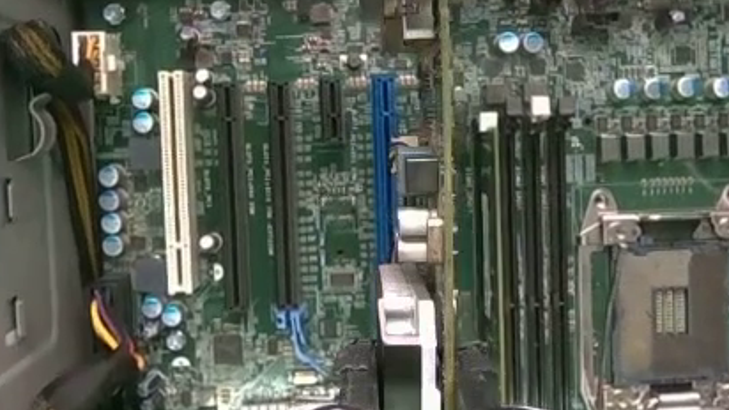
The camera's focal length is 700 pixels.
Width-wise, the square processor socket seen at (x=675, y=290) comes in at 4.8 cm.
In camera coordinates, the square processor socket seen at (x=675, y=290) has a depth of 28.6 cm.
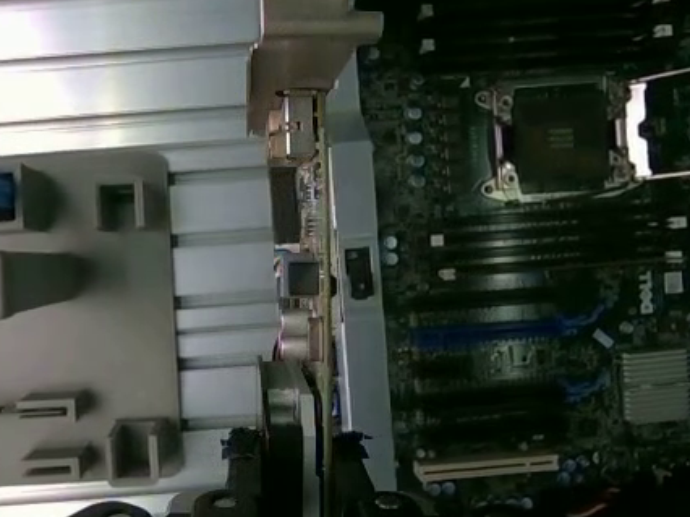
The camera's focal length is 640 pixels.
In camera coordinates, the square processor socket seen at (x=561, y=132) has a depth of 39.1 cm.
